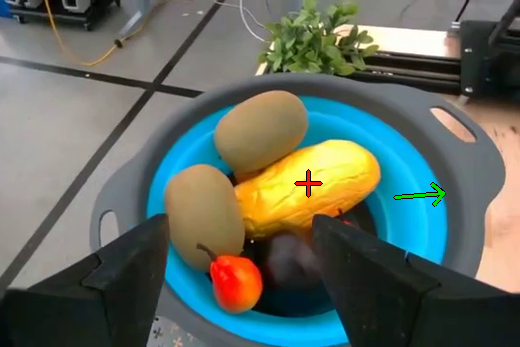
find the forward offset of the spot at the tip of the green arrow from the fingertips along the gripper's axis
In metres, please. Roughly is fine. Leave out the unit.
0.07
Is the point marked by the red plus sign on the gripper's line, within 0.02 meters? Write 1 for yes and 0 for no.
0
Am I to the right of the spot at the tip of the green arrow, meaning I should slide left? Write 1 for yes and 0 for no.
0
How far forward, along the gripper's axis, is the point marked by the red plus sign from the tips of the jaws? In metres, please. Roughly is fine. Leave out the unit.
0.10
